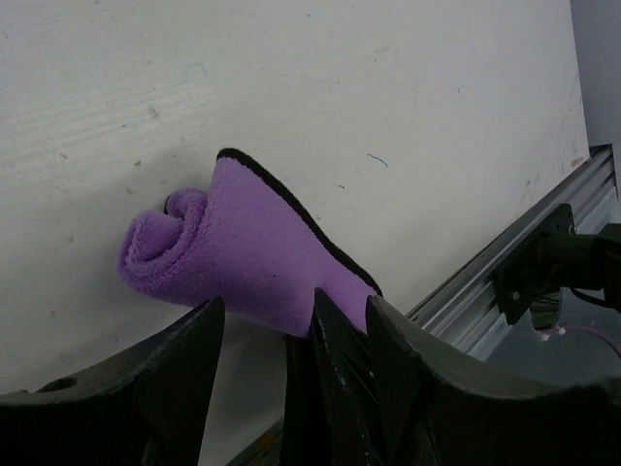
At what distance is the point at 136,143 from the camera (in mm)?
199

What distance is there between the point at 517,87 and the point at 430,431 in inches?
18.51

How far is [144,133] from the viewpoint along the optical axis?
0.658 feet

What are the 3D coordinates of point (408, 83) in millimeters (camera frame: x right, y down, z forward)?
(78, -130, 323)

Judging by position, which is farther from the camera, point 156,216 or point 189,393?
point 156,216

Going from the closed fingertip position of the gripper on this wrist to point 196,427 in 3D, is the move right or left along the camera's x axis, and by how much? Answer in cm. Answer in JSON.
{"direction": "left", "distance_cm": 2.5}

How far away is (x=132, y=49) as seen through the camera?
19.6cm

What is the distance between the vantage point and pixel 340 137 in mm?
280

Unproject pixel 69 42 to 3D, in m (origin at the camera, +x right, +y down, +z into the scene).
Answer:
(-0.119, -0.093, 0.180)

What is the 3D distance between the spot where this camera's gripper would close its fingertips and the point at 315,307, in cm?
5.4

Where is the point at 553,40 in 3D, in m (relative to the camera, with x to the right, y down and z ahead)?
(0.306, -0.253, 0.483)

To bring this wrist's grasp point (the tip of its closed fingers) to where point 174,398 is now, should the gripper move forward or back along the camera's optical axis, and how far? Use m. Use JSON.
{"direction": "back", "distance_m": 0.061}

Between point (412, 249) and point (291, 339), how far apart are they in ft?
0.553

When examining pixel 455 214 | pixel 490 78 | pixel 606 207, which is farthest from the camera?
pixel 606 207

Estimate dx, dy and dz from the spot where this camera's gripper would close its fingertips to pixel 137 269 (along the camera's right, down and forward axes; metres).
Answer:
(-0.066, -0.011, 0.006)

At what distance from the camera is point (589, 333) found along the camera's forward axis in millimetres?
574

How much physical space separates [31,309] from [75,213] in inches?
1.91

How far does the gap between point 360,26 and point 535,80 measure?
290 mm

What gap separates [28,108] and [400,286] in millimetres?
275

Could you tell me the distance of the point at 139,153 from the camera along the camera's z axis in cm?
20.0

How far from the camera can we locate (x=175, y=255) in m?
0.155

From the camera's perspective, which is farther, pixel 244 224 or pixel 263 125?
pixel 263 125

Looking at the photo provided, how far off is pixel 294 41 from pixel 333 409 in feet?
0.745

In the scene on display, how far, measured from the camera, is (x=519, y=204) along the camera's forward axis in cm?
44.5

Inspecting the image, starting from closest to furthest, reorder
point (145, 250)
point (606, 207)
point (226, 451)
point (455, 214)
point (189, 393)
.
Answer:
point (189, 393)
point (145, 250)
point (226, 451)
point (455, 214)
point (606, 207)

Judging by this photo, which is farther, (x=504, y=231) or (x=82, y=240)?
(x=504, y=231)

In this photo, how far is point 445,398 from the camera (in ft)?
0.197
